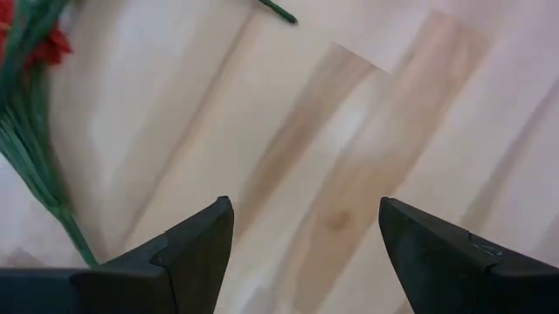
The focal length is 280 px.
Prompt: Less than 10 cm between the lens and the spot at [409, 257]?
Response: Yes.

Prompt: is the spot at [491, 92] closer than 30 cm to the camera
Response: Yes.

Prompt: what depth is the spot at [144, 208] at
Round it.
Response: 20 cm.

